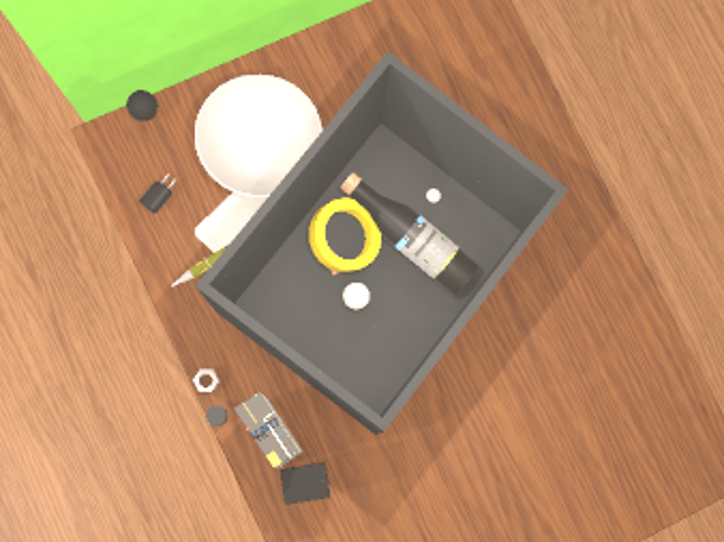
Question: which one is more distant the surface at <463, 208> or the box at pixel <268, 429>
Tell me briefly.
Answer: The surface at <463, 208>, I'd say.

Question: How far from the camera would you say the bottle at pixel <414, 236> is, in meters? Tell me briefly.
Answer: The bottle at pixel <414, 236> sits about 1.32 m away.

Question: Guess how far the bowl at pixel <255, 133> is from the lens. (in meters) Tell me briefly.
Answer: Close to 1.42 m.

Question: Compared with the surface at <543, 39>, is the surface at <288, 219> farther from the camera?
Answer: No

Question: how far away is the surface at <444, 241> from the camera in this shot
(in meters) Tell me briefly.
Answer: Looks like 1.33 m.

